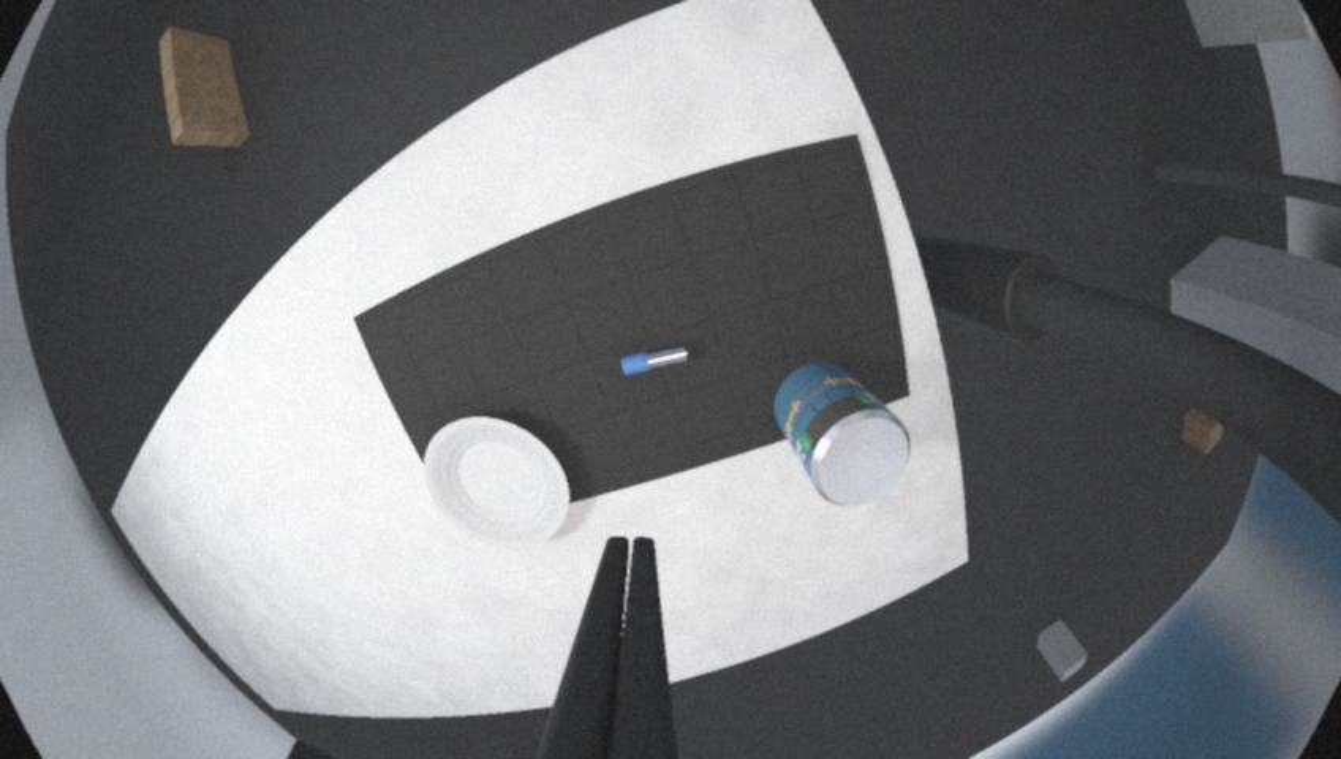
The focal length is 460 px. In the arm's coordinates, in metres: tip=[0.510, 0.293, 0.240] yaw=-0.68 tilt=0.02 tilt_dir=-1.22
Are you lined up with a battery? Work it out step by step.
Battery: pixel (653, 359)
Going straight down, the gripper lands at: (646, 338)
Gap right in the image ≈ 0.006 m
Gap up in the image ≈ -0.013 m
Image right, in the arm's axes = (cos(yaw), sin(yaw)) = (cos(-0.68), sin(-0.68)) = (0.778, -0.629)
Image up, in the arm's axes = (-sin(yaw), cos(yaw)) = (0.629, 0.778)
Move = gap right × image right + gap up × image up = 0.006 × (0.778, -0.629) + (-0.013) × (0.629, 0.778) = (-0.004, -0.014) m
Target = tip + move = (0.510, 0.293) + (-0.004, -0.014) = (0.506, 0.279) m
Length of the move = √((-0.004)² + (-0.014)²) = 0.015 m
Lined up (within 0.02 m)? 0.015 < 0.02, so yes
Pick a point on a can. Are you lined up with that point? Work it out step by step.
Can: pixel (842, 434)
Going straight down, the gripper lands at: (646, 338)
Gap right in the image ≈ 0.123 m
Gap up in the image ≈ -0.031 m
Image right, in the arm's axes = (cos(yaw), sin(yaw)) = (cos(-0.68), sin(-0.68)) = (0.778, -0.629)
Image up, in the arm's axes = (-sin(yaw), cos(yaw)) = (0.629, 0.778)
Move = gap right × image right + gap up × image up = 0.123 × (0.778, -0.629) + (-0.031) × (0.629, 0.778) = (0.076, -0.101) m
Target = tip + move = (0.510, 0.293) + (0.076, -0.101) = (0.586, 0.192) m
Length of the move = √(0.076² + (-0.101)²) = 0.126 m
Lined up (within 0.02 m)? 0.126 ≥ 0.02, so no
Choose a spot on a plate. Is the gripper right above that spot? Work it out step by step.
Plate: pixel (495, 483)
Going straight down, the gripper lands at: (646, 338)
Gap right in the image ≈ -0.142 m
Gap up in the image ≈ -0.136 m
Image right, in the arm's axes = (cos(yaw), sin(yaw)) = (cos(-0.68), sin(-0.68)) = (0.778, -0.629)
Image up, in the arm's axes = (-sin(yaw), cos(yaw)) = (0.629, 0.778)
Move = gap right × image right + gap up × image up = -0.142 × (0.778, -0.629) + (-0.136) × (0.629, 0.778) = (-0.196, -0.016) m
Target = tip + move = (0.510, 0.293) + (-0.196, -0.016) = (0.314, 0.277) m
Length of the move = √((-0.196)² + (-0.016)²) = 0.197 m
Lined up (within 0.02 m)? 0.197 ≥ 0.02, so no
